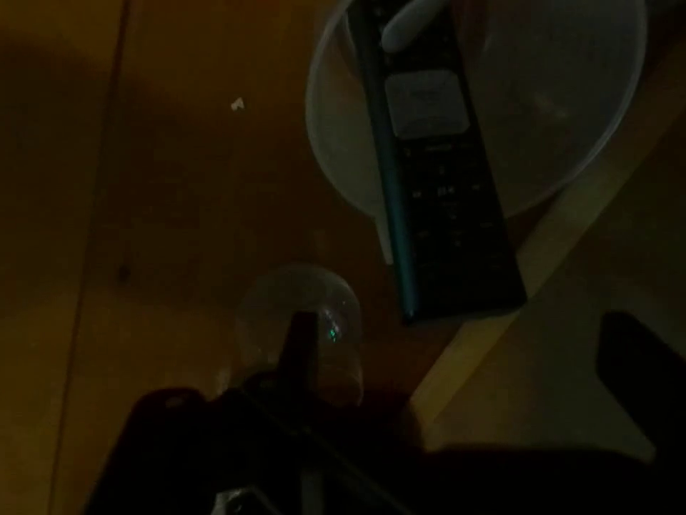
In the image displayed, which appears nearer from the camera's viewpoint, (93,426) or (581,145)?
(581,145)

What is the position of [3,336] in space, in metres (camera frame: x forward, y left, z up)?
(0.408, 0.257, -0.060)

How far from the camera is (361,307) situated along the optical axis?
0.44 metres

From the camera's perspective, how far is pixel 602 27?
0.22 metres

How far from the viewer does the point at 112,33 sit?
28.7cm

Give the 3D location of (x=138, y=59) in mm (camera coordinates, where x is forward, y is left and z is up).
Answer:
(297, 113, 110)

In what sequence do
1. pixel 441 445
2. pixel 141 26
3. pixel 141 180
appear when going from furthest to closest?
pixel 441 445 → pixel 141 180 → pixel 141 26

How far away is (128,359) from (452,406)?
27.9 cm

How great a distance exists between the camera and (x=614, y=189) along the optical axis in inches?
13.35

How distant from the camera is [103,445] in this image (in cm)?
51.0

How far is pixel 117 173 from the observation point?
0.34m

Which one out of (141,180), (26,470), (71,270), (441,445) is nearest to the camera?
(141,180)

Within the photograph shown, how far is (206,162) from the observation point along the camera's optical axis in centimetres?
34.1

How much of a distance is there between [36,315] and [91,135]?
0.16 meters

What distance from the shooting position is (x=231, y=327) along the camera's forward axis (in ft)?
1.43

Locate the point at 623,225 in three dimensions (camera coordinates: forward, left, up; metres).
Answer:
(0.331, -0.180, 0.020)

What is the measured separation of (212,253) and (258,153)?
88 millimetres

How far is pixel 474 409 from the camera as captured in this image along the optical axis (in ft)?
1.42

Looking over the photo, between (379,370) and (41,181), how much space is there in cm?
31.7

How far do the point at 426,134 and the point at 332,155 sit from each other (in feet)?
0.14

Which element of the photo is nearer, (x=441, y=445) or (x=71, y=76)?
(x=71, y=76)

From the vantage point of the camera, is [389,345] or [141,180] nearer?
[141,180]

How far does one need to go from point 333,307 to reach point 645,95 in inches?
10.08
